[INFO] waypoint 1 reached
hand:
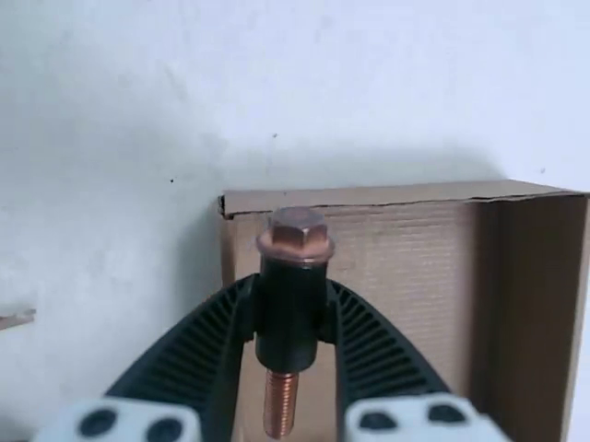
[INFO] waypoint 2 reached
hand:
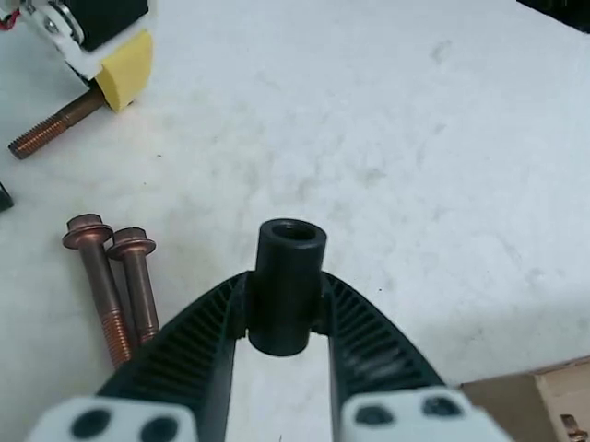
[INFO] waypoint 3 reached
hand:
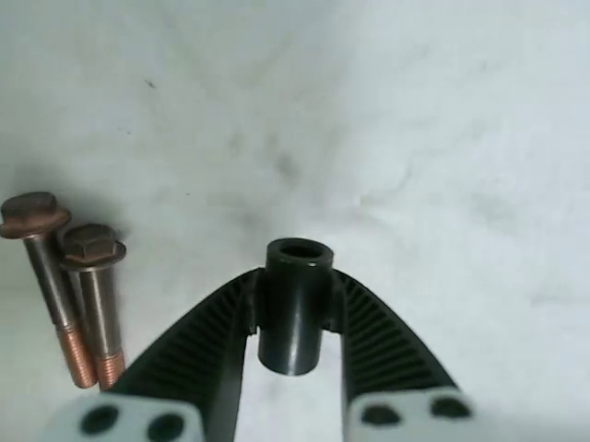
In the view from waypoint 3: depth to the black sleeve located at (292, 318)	122mm
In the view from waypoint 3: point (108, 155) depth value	142mm
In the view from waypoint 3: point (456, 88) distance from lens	133mm
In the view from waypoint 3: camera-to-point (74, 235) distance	145mm
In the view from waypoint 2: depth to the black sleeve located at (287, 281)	119mm
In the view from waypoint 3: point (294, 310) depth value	122mm
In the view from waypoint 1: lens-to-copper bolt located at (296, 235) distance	110mm
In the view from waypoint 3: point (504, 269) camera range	154mm
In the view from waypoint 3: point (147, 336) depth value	164mm
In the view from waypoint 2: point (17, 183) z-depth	204mm
